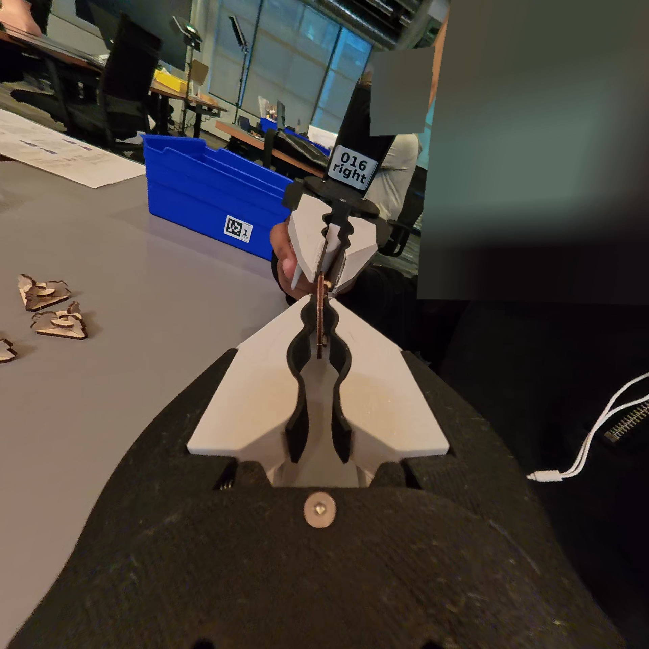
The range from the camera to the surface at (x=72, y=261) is 11 inches.
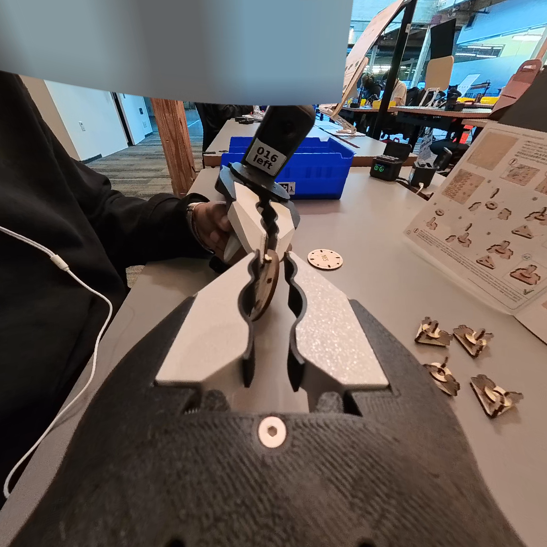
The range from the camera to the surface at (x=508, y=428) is 7 inches.
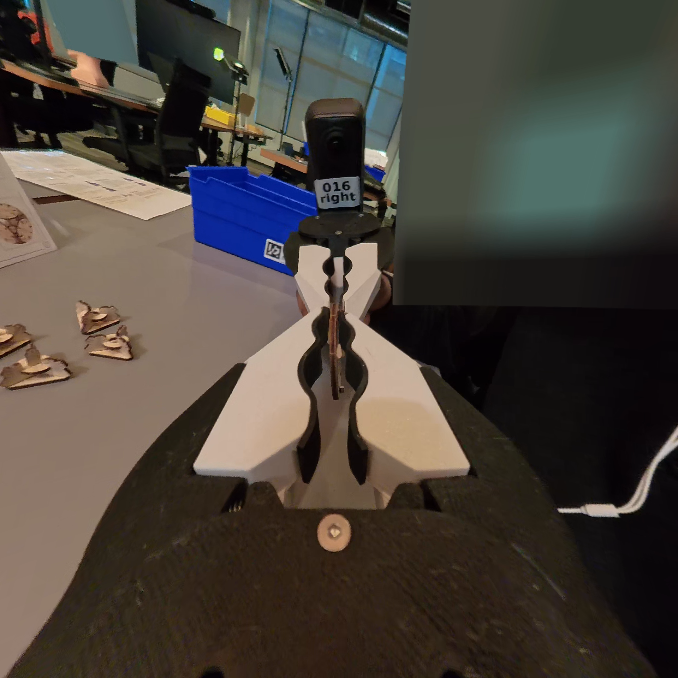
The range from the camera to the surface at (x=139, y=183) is 23 inches.
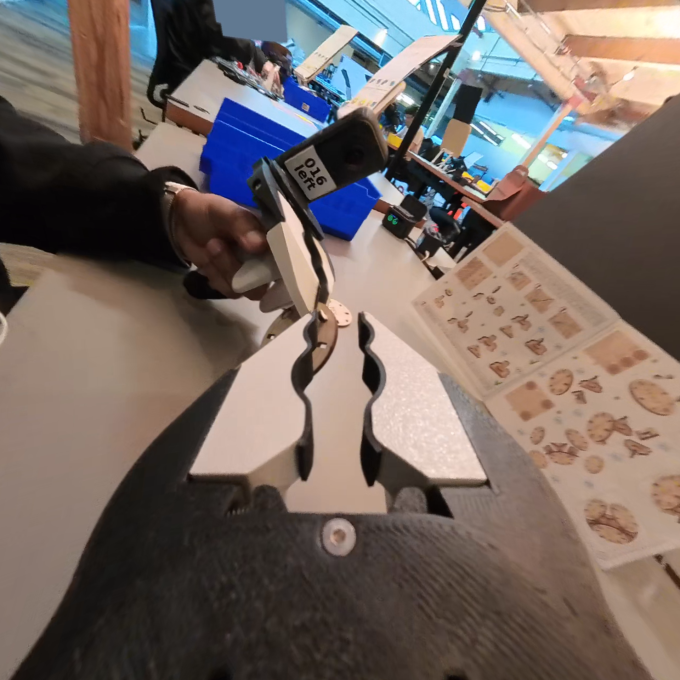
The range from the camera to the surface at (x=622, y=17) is 157 inches.
